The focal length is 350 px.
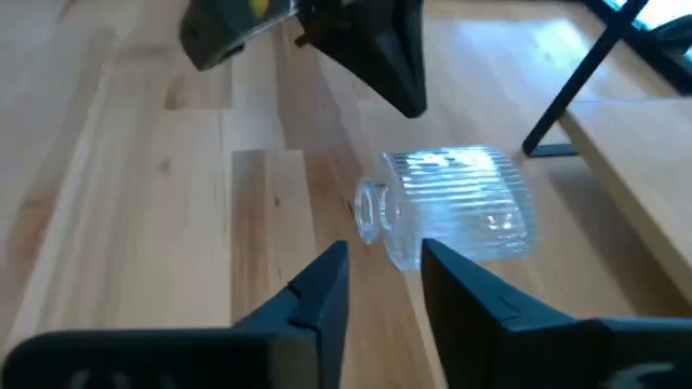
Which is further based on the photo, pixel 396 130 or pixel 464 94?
pixel 464 94

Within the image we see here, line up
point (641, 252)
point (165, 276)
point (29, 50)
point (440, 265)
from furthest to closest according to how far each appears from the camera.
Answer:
point (29, 50) → point (641, 252) → point (165, 276) → point (440, 265)

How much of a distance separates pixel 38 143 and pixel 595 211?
35.4cm

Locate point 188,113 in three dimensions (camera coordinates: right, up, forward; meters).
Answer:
(-0.111, 0.054, 0.236)

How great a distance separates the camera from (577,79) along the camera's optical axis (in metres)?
0.207

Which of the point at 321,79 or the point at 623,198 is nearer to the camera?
the point at 623,198

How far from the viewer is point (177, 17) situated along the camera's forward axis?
301mm

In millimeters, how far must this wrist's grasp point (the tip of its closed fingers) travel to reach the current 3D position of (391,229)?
64

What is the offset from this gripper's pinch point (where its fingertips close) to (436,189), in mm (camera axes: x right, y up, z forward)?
(29, 21, 59)

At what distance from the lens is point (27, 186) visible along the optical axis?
188 mm

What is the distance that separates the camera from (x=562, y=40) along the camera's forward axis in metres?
0.381

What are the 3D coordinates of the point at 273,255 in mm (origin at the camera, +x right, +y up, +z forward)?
(-42, -32, 185)

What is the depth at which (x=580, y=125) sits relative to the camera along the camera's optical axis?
0.706 feet

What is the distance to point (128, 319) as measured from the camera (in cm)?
15.7

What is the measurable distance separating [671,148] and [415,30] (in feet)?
0.579

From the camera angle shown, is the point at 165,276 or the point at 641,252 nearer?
the point at 165,276

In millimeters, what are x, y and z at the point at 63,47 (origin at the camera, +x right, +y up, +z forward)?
(-215, 110, 258)

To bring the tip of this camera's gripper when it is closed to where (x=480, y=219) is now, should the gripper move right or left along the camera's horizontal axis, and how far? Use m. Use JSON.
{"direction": "right", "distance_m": 0.051}

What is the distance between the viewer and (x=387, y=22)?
18.5 cm

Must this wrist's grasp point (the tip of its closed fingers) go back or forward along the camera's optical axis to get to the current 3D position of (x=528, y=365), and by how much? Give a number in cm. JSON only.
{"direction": "back", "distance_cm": 5.9}

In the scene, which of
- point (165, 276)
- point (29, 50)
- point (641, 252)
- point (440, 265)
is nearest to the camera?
point (440, 265)

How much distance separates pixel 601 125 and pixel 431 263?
0.197 metres

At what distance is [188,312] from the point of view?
6.38 inches

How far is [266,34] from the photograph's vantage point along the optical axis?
30.5 cm

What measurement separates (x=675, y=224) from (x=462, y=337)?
0.581 feet

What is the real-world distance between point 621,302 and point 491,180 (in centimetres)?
11.0

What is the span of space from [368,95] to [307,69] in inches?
2.14
